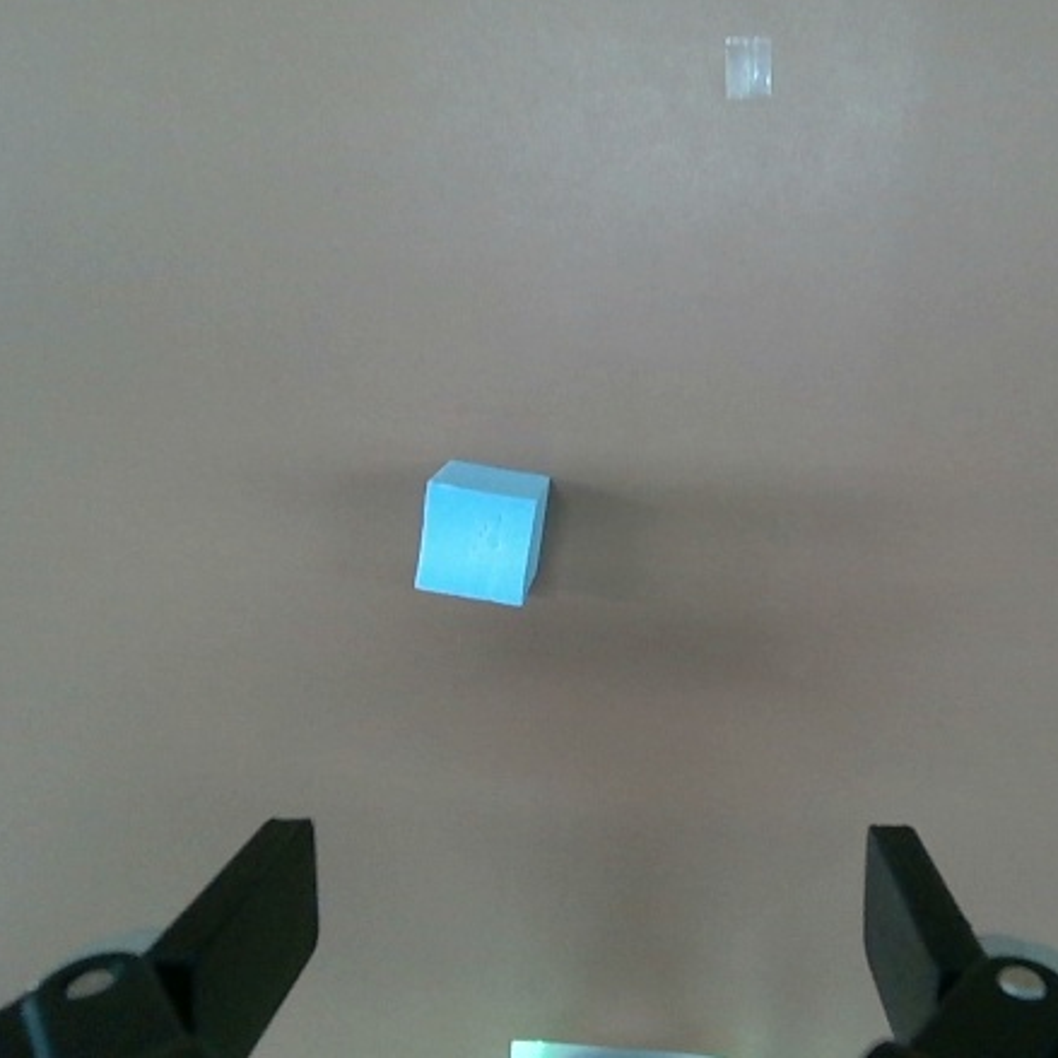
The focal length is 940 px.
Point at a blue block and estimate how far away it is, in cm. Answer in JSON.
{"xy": [483, 529], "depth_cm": 49.5}
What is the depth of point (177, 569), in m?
0.56
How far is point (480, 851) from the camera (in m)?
0.61
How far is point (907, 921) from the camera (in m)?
0.12
